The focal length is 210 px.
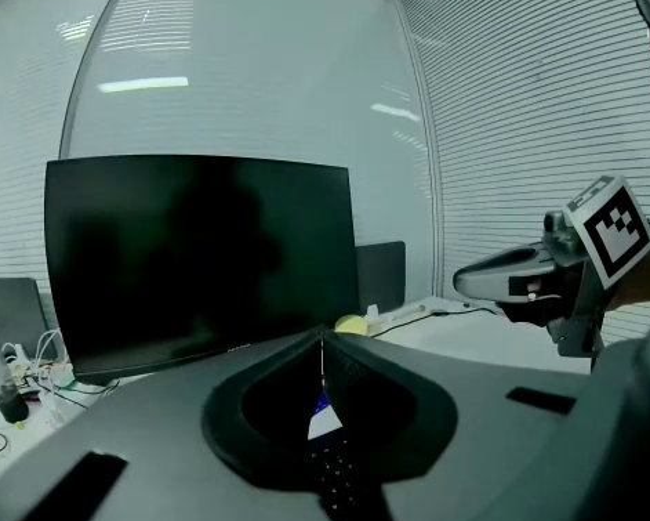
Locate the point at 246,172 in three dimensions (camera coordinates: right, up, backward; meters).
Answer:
(-0.150, 0.164, -0.354)

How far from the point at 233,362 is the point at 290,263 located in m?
0.35

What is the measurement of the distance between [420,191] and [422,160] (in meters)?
0.14

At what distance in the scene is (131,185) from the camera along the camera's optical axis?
0.804 ft

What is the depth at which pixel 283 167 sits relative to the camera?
39.7 cm

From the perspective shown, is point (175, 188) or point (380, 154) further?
point (380, 154)

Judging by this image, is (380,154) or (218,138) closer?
(218,138)

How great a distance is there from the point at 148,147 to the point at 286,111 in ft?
1.32

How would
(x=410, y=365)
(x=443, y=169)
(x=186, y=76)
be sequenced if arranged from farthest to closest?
1. (x=443, y=169)
2. (x=186, y=76)
3. (x=410, y=365)

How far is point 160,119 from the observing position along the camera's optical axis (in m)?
0.39

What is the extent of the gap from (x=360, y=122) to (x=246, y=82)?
1.312 feet

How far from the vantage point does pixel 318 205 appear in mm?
452

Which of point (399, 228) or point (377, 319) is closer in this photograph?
point (377, 319)

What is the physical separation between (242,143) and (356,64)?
556 mm

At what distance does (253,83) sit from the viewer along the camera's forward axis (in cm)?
45.9

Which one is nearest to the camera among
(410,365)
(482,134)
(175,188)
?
(410,365)

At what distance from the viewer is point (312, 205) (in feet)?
1.46

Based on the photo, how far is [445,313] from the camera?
669mm

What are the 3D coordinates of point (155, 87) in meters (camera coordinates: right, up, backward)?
(-0.476, 0.457, -0.353)

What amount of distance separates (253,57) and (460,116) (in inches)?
31.41

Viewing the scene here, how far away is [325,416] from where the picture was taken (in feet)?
1.11

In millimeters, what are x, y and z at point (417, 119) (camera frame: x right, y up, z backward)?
(405, 595, -724)

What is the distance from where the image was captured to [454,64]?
552 mm
